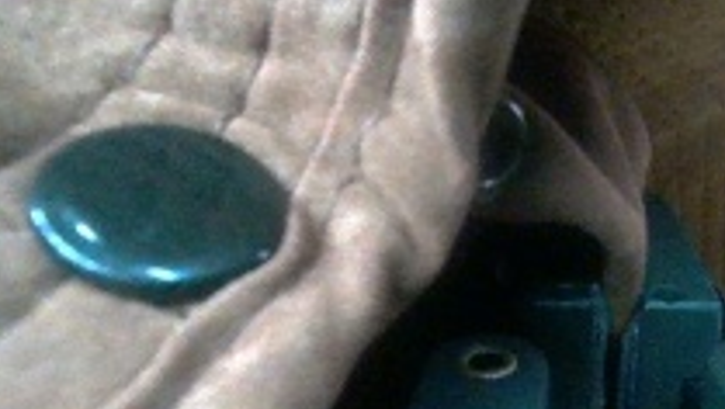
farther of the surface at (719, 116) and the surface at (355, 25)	The surface at (719, 116).
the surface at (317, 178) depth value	7 centimetres.
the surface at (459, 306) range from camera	8 centimetres.
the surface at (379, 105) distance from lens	7 centimetres.
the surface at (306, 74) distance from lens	7 centimetres.
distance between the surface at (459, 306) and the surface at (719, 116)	6 centimetres.
